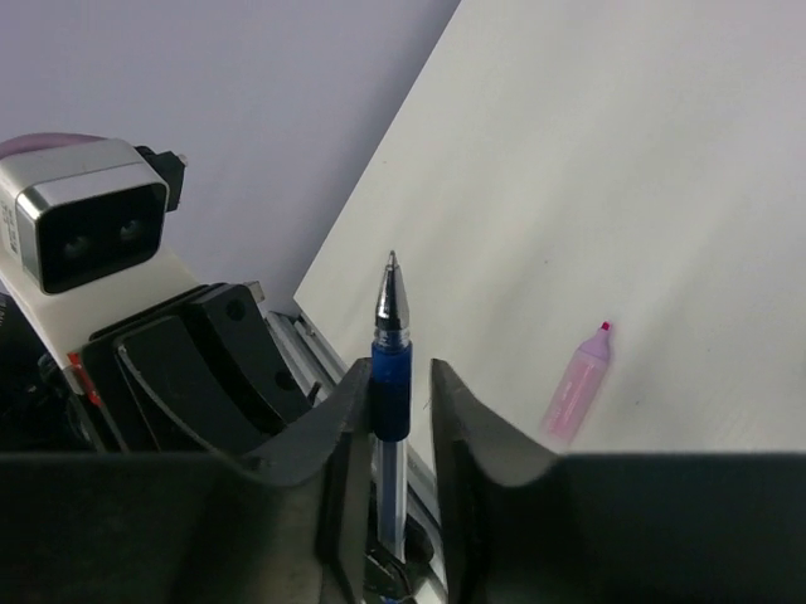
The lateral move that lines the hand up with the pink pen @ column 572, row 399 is 0.116 meters to the right.
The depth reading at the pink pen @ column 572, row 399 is 0.340 meters.
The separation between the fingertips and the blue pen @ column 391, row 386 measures 0.028 meters.
